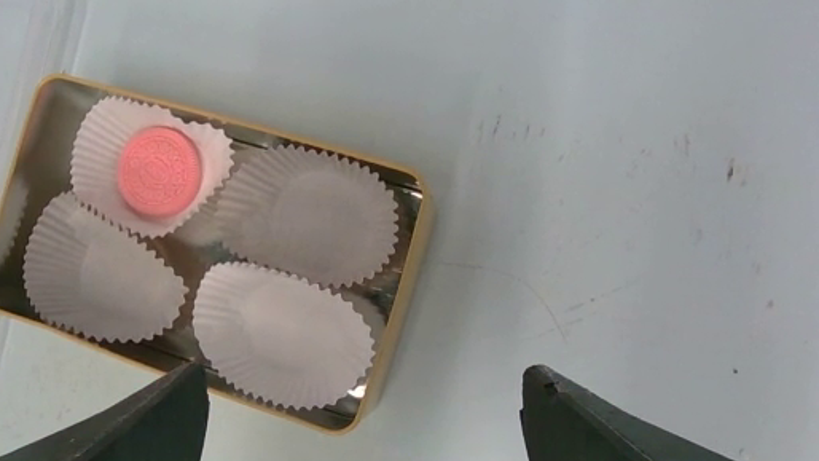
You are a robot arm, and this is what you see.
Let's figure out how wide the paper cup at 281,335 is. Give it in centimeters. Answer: 5.7 cm
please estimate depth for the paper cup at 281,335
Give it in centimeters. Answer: 28.7 cm
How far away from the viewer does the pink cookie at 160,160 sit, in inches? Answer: 11.8 in
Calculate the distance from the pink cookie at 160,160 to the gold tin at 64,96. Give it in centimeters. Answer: 5.3 cm
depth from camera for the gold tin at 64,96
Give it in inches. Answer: 11.5 in
